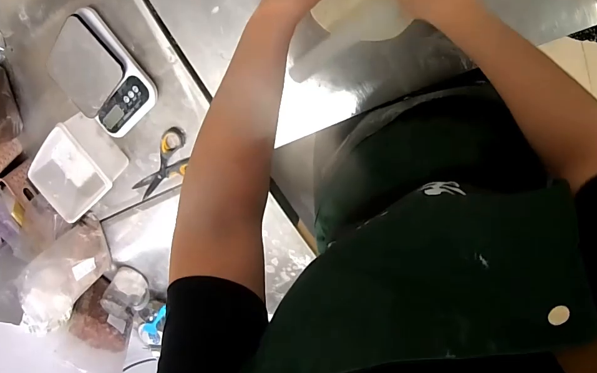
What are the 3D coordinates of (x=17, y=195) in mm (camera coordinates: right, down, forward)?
(-621, 25, 683)

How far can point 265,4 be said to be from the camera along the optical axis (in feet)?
1.095

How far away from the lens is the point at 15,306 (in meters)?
0.548

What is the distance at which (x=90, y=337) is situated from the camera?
32.60 inches

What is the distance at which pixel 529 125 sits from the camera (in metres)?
0.312

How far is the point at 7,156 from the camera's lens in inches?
26.67

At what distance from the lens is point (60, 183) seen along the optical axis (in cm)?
70.6

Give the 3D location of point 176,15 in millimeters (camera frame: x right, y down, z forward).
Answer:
(-171, -236, 475)

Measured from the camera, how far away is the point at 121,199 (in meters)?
0.720

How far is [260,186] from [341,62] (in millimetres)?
208

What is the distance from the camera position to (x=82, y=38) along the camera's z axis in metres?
0.483

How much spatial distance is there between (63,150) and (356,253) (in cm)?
68.2

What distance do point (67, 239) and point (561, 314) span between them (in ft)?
2.913

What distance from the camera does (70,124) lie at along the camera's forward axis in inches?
21.81

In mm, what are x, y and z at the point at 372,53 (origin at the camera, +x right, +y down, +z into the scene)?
(89, -161, 439)
